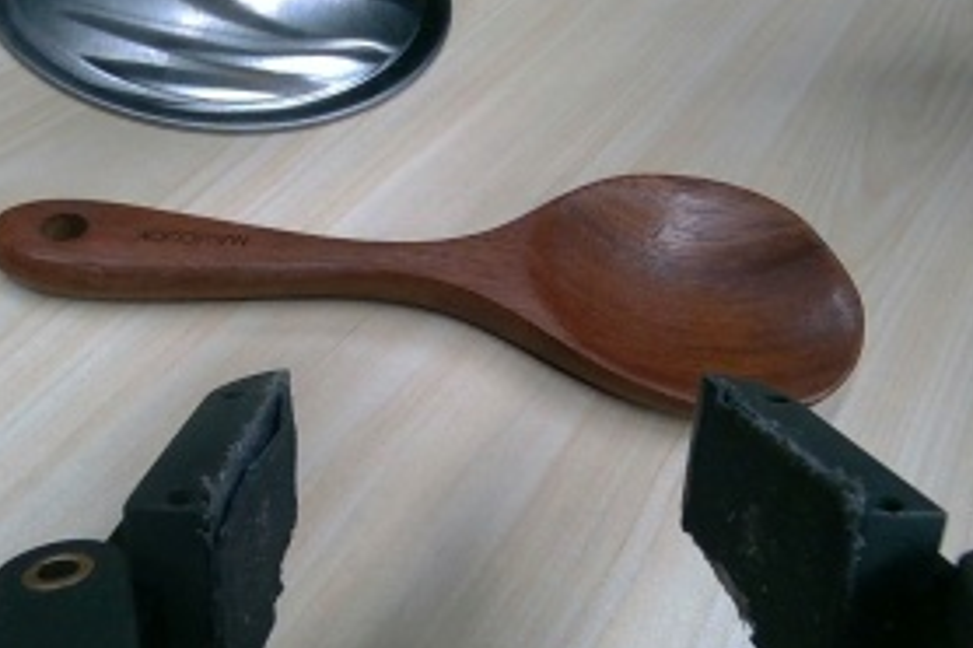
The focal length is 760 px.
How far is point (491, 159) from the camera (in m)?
0.23
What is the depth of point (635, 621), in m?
0.16
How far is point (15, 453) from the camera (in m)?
0.16
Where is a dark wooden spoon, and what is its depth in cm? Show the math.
Pixel: (474, 278)
Edge pixels: (43, 294), (855, 294)
Size in pixels = 855 - 43 = 812 px
Actual size ~ 20.5 cm
Depth = focal length * actual size / size in pixels = 760 * 20.5 / 812 = 19.2 cm
